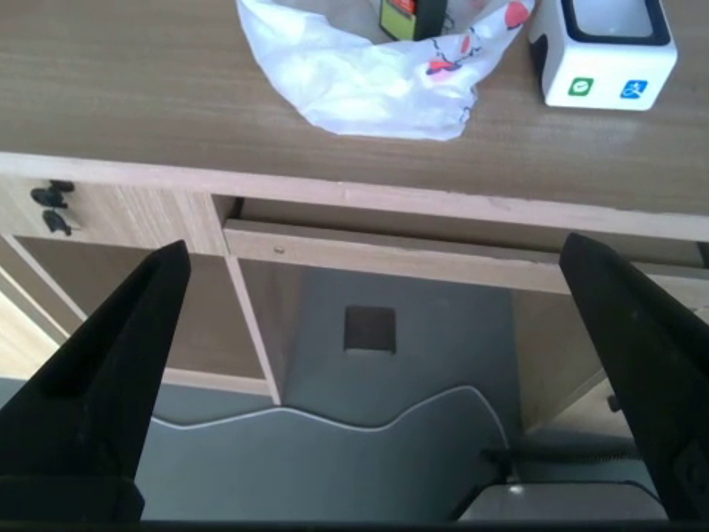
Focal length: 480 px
Work out how far the point at (588, 178) is from the camera's viewpoint. Approx. 0.410 m.
Report the depth value at the point at (458, 368). Approx. 1.060 m.
How far does the camera sit from the point at (375, 463)? Approx. 0.949 m.
Estimate, in the real 3D scene, the distance from the point at (553, 163) to the point at (375, 463). Approx. 0.721 m.
What's the camera's distance to the point at (519, 331)? Approx. 1.084 m.
